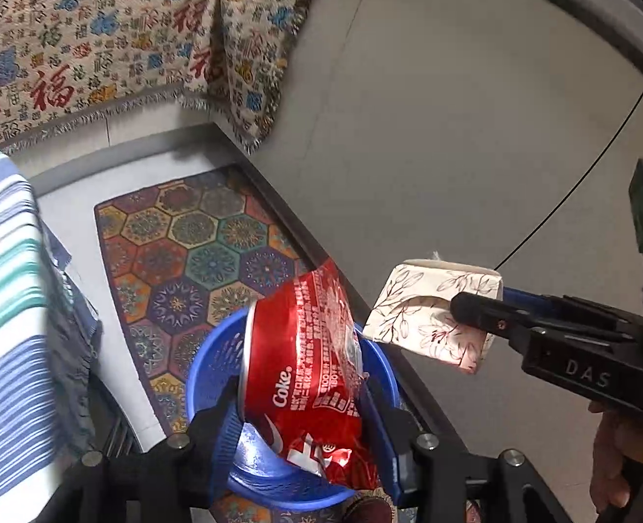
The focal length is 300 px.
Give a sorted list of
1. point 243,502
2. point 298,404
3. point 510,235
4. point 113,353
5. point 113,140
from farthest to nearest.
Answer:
point 113,140
point 113,353
point 243,502
point 510,235
point 298,404

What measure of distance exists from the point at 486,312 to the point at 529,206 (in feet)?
0.82

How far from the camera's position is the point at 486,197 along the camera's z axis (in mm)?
336

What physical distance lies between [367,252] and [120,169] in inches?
31.46

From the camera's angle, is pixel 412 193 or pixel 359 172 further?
pixel 359 172

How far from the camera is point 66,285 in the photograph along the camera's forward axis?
277 mm

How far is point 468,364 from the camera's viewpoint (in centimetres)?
14.3

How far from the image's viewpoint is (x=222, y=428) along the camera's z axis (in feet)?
0.24

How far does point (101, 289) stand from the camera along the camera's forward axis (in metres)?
0.53

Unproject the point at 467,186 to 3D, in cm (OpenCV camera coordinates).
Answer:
(19.2, -10.4, 35.3)

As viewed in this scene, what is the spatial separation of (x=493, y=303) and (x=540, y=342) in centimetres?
4.8

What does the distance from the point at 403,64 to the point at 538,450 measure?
0.64 m

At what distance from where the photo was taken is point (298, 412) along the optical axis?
84 mm

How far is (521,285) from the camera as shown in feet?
1.06

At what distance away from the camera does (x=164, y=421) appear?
421 millimetres

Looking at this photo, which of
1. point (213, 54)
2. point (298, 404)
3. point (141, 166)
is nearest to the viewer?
point (298, 404)

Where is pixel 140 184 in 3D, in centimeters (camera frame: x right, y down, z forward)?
(-52.6, -24.6, 74.8)

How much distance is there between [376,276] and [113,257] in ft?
1.94

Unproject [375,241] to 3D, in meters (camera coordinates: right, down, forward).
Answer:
(0.096, -0.036, 0.525)

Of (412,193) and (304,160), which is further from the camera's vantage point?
(304,160)

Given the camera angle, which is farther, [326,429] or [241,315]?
[241,315]

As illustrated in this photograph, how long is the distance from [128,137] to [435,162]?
2.723 feet

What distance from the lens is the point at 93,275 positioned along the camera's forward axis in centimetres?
53.9
